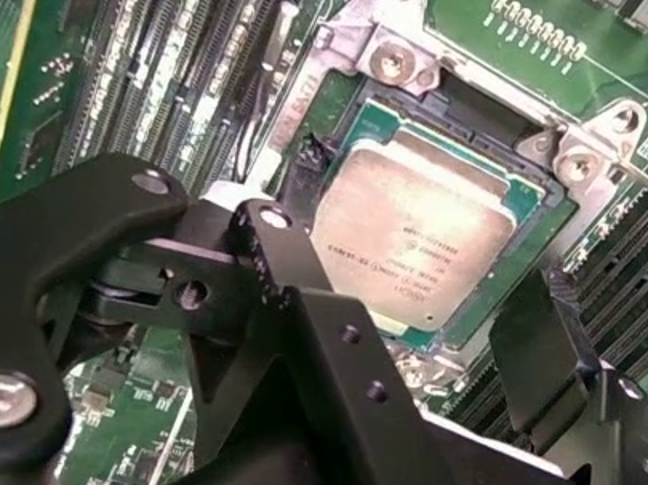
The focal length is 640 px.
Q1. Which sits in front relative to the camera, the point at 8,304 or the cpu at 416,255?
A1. The point at 8,304, I think.

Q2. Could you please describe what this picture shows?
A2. A black robotic gripper is positioned over a green circuit board, where a square processor with a silvery metal lid sits in a socket next to rows of long, narrow slots.

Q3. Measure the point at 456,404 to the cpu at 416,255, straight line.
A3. About 5.9 cm.

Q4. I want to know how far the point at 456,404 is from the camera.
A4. Close to 18.0 cm.

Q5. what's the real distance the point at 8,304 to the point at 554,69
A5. It's about 10.8 cm.

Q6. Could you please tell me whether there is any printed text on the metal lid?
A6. Yes, there is printed text on the metal lid.

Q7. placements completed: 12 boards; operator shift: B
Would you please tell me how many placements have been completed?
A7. 12 boards have been completed.

